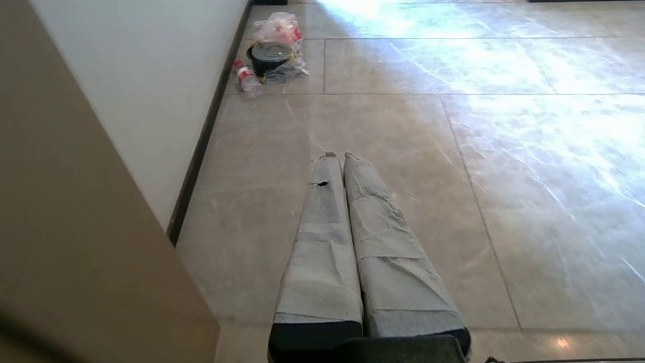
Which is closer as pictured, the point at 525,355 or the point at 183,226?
the point at 525,355

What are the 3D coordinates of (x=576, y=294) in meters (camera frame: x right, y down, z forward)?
(0.528, 0.235, 0.772)

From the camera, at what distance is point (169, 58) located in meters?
0.845

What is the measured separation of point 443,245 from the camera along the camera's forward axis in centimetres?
85.8

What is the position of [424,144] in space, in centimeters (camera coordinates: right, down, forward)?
(30.2, -10.9, 109.6)

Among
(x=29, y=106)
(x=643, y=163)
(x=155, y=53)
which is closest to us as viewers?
(x=29, y=106)

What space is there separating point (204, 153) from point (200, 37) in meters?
0.342

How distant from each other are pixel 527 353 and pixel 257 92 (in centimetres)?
106.4

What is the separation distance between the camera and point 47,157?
254 millimetres

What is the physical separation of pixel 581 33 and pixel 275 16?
1.285m

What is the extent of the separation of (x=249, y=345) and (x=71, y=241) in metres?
0.512

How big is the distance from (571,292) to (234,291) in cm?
71.0

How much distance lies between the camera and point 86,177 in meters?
0.303

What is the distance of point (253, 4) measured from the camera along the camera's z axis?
1.796 m

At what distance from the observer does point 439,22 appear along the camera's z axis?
165.3 centimetres

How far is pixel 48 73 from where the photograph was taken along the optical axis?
0.267 metres

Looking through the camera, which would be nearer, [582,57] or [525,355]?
[525,355]

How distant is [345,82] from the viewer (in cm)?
132.6

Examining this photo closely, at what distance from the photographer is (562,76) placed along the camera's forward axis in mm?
1341

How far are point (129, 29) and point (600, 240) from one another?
3.636ft

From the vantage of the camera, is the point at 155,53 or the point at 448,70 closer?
the point at 155,53

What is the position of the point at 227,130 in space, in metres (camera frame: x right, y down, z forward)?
(-0.301, -0.162, 1.147)

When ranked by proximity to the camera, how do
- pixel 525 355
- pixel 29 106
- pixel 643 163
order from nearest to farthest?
pixel 29 106 → pixel 525 355 → pixel 643 163
